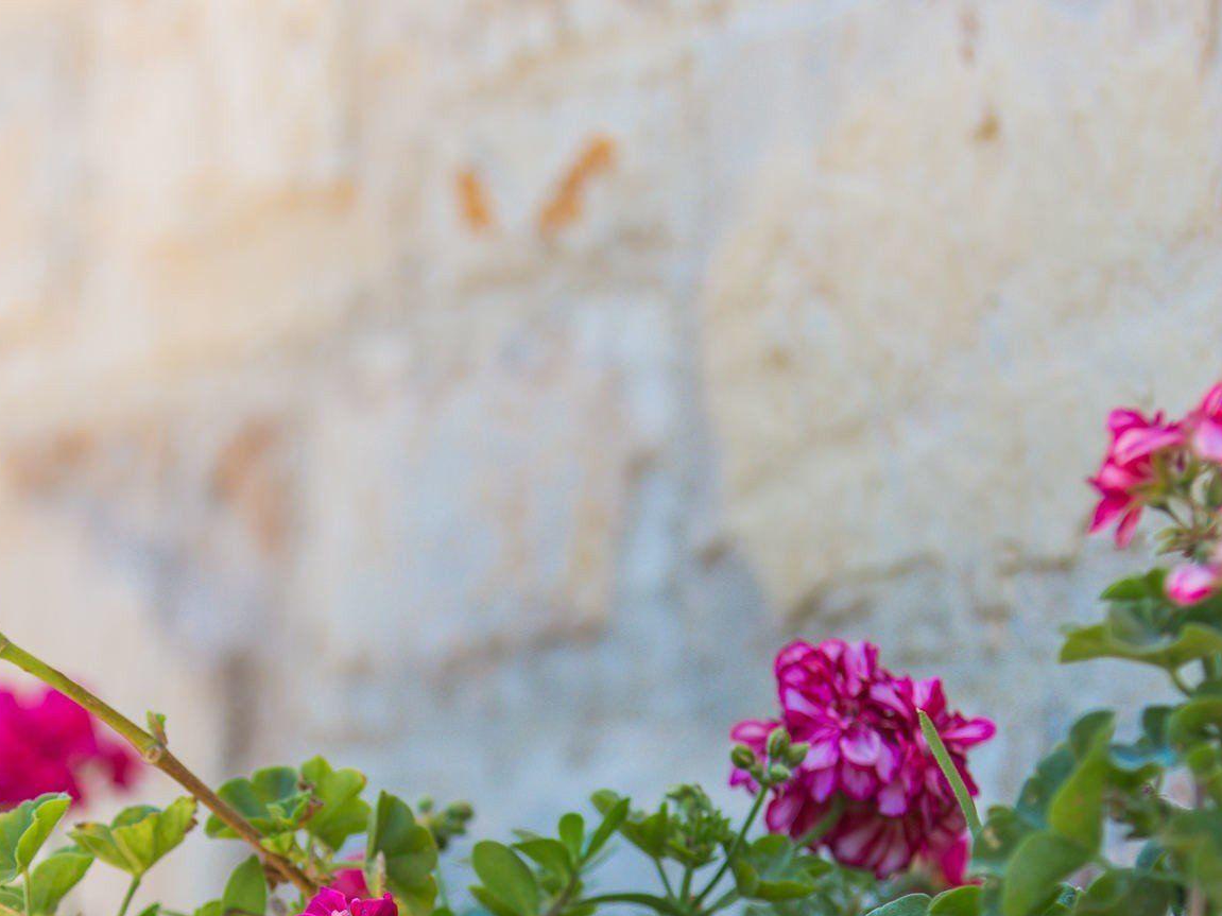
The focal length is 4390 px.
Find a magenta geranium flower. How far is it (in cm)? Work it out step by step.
Location: (864, 761)
Edges: (778, 655), (960, 878)
Size in the image = √((960 - 778)² + (878 - 655)²) = 288 px
Actual size ≈ 8.3 cm
Depth = focal length × actual size / size in the image = 4390 × 8.3 / 288 = 126.5 cm
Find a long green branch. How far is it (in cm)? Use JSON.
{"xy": [106, 711], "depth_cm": 122.0}
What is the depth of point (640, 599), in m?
1.673
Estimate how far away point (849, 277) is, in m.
1.547
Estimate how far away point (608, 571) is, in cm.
168.9
